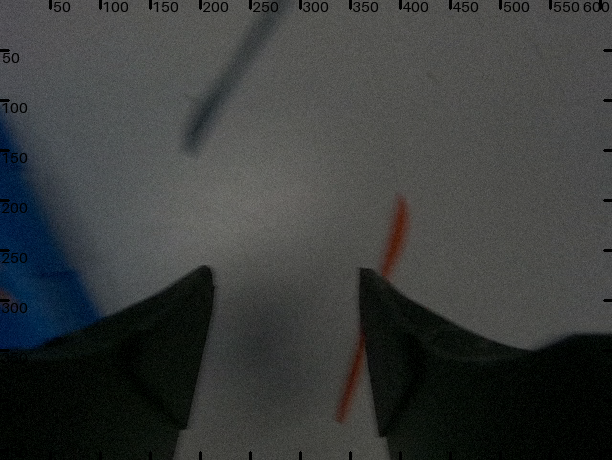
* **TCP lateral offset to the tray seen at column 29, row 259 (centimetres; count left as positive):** 15.6
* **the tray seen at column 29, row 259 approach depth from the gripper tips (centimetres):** 4.6
